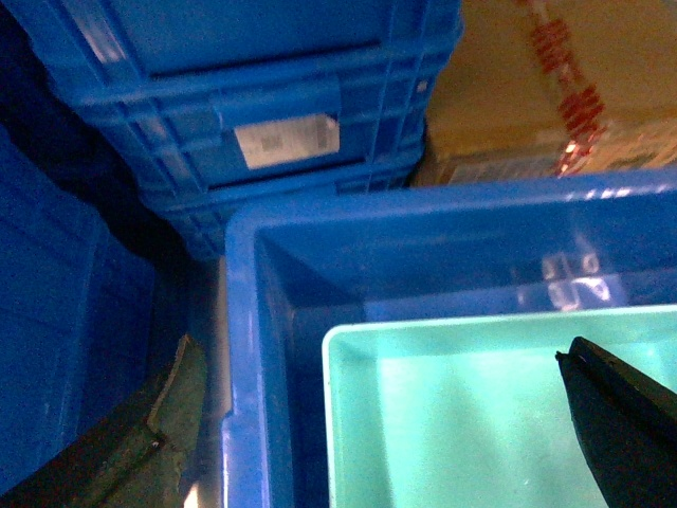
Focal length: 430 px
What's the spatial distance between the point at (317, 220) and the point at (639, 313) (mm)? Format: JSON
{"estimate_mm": 244}

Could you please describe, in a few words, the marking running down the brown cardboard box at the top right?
A red printed stripe of tape

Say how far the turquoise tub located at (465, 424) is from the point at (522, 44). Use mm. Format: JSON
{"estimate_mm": 467}

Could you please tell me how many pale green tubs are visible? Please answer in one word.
One

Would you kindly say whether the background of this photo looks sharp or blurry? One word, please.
Blurry

